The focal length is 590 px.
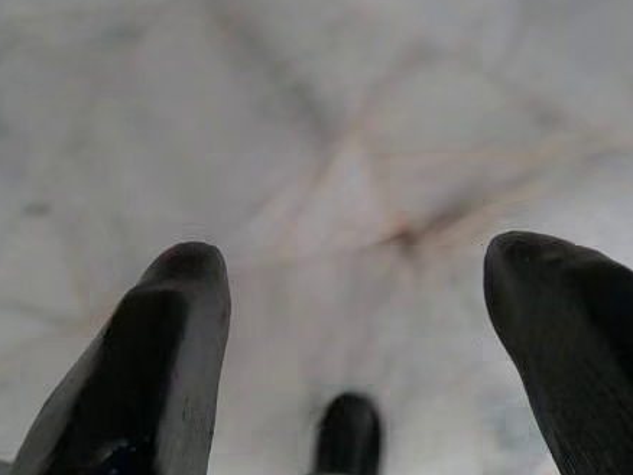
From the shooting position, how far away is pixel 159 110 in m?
0.781

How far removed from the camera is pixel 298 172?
0.729 metres

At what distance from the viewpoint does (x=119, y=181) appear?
2.533 ft

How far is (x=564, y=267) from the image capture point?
0.080 metres

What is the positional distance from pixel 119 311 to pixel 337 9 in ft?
2.558

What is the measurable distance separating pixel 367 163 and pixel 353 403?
27.9 cm

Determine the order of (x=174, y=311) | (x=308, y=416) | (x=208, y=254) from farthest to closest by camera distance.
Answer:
(x=308, y=416) → (x=208, y=254) → (x=174, y=311)

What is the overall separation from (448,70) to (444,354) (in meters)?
0.360

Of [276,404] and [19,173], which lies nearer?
[276,404]

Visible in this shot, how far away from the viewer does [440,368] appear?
0.647m

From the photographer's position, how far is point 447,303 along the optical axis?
25.95 inches

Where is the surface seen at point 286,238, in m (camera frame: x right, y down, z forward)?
(-0.036, 0.002, 0.704)

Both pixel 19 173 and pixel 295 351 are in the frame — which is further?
pixel 19 173

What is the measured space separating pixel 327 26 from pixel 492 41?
0.217 metres

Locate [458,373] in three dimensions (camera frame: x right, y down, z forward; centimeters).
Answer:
(15.4, 14.7, 64.3)

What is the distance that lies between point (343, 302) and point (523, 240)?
0.582m

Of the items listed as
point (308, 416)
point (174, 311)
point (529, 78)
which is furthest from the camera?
point (529, 78)

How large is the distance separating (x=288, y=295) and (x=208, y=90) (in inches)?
11.92

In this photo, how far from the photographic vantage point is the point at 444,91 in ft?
2.434

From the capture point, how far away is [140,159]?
2.538ft

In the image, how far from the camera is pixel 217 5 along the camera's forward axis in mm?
794

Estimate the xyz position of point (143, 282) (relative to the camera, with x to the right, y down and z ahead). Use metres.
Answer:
(-0.024, 0.006, 0.081)

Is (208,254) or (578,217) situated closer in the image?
(208,254)
